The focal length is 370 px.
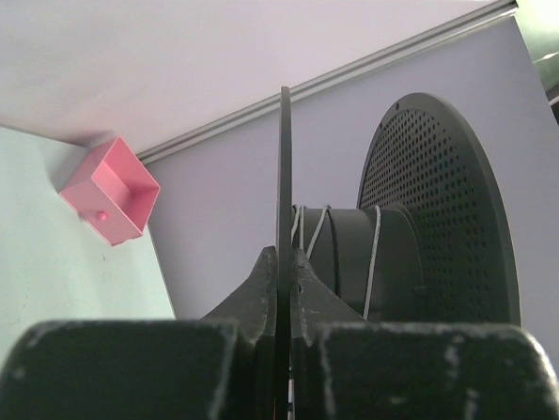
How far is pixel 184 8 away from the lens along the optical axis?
502mm

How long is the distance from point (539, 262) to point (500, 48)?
46.3cm

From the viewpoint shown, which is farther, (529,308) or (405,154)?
(529,308)

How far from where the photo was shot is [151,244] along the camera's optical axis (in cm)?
89.1

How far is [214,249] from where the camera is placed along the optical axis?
0.93 metres

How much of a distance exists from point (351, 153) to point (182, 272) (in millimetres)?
518

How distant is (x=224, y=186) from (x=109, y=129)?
0.29 metres

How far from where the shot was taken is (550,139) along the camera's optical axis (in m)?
0.74

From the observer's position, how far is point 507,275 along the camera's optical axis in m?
0.11

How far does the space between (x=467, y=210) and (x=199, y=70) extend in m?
0.64

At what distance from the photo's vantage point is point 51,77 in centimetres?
55.2

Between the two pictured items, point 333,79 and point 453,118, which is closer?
point 453,118

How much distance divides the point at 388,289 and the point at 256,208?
0.75 metres

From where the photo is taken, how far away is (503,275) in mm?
113

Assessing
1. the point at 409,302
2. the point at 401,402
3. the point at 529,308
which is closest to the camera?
the point at 401,402

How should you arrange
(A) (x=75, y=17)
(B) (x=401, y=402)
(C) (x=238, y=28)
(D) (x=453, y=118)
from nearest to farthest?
(B) (x=401, y=402) → (D) (x=453, y=118) → (A) (x=75, y=17) → (C) (x=238, y=28)

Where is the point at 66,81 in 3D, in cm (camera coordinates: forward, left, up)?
(57.1, 32.9, 19.9)

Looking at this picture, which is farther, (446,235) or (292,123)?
(292,123)

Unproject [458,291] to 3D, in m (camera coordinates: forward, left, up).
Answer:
(0.135, -0.067, -0.031)

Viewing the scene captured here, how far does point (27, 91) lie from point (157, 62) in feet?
0.65

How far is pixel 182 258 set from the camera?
3.121 feet

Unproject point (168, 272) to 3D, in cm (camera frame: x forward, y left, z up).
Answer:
(95.8, 28.7, -16.4)

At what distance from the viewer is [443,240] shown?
14.3cm
